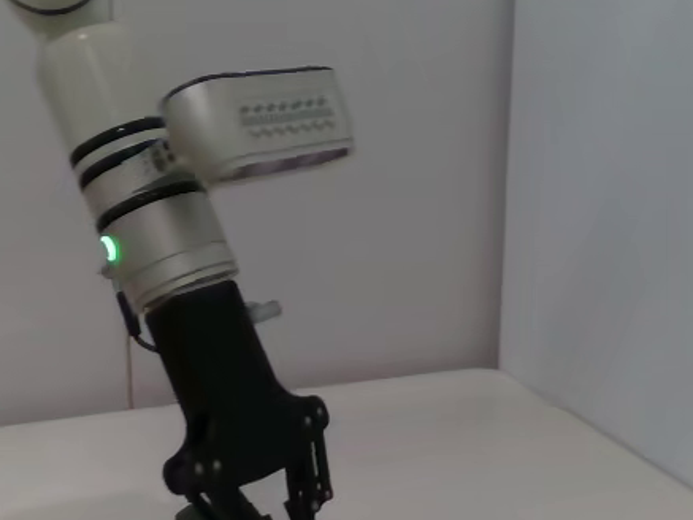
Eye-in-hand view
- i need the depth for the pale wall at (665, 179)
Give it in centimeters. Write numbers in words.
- Seventy-three centimetres
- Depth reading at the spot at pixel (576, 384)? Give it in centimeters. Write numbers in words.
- Eighty-seven centimetres
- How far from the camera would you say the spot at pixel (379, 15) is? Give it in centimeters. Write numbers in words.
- Eighty-nine centimetres
